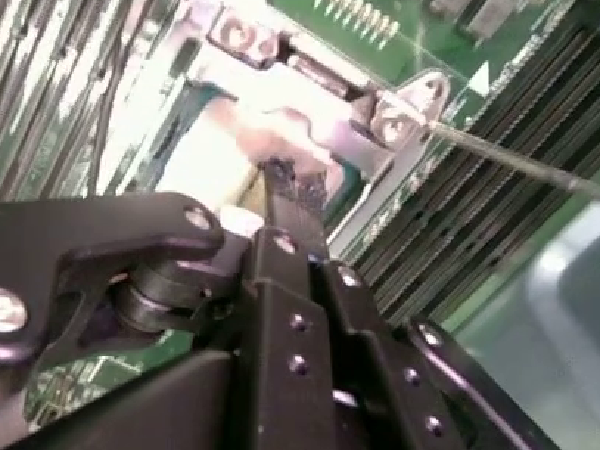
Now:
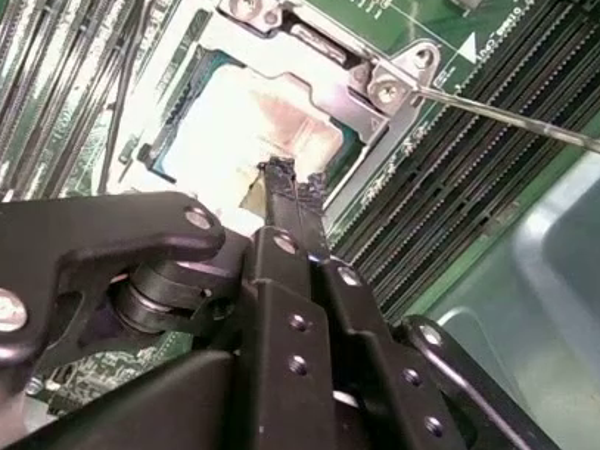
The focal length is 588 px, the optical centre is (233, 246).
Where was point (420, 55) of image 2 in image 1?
[429, 85]
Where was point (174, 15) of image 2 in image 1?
[160, 45]
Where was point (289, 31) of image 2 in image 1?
[286, 62]
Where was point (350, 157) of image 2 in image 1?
[351, 195]
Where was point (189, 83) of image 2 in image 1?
[177, 117]
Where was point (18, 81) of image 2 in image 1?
out of view
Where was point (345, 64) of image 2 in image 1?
[347, 96]
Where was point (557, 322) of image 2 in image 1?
[576, 375]
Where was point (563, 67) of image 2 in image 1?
[584, 99]
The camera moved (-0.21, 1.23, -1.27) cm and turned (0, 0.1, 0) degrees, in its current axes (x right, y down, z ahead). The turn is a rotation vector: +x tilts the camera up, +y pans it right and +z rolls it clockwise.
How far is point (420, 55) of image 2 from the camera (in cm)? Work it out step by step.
In image 1: (429, 85)
Lens distortion: small
With the camera's turn undone = (429, 85) rotated by (0, -0.1, 0) degrees = (428, 85)
Disparity in y = 85 - 55 = 30 px
Pixels from centre = 85 - 246 = -161 px
Depth = (focal length * move down - pixels from centre * move ahead) / disparity = (588 * 1.23 - (-161) * (-1.27)) / 30 = (723.24 - 204.47) / 30 = 518.77 / 30 = 17.3 cm
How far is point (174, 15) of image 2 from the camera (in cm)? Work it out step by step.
In image 1: (160, 45)
Lens distortion: small
With the camera's turn undone = (160, 45) rotated by (0, -0.1, 0) degrees = (159, 45)
Disparity in y = 45 - 15 = 30 px
Pixels from centre = 45 - 246 = -201 px
Depth = (focal length * move down - pixels from centre * move ahead) / disparity = (588 * 1.23 - (-201) * (-1.27)) / 30 = (723.24 - 255.27) / 30 = 467.97 / 30 = 15.6 cm
